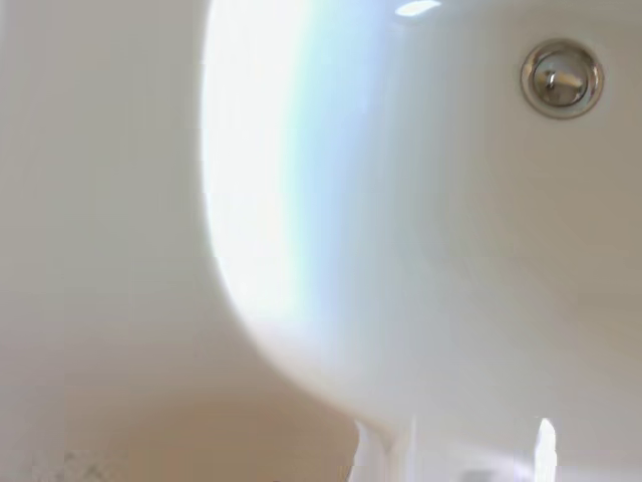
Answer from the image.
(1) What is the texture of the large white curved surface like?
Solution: It looks smooth and glossy, with bright reflections.
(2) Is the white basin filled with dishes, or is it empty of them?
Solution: Empty of dishes
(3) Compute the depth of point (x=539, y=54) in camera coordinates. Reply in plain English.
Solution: The depth is 38.3 centimeters.
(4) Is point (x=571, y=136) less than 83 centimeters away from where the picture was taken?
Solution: yes
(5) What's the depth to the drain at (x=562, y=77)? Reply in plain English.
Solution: 38.3 centimeters.
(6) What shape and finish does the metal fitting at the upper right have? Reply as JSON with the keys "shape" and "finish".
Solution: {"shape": "round", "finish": "shiny"}
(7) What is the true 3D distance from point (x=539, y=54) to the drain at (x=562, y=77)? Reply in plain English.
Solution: Close to 2.1 centimeters.
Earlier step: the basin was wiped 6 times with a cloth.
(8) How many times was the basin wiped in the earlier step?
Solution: 6 times
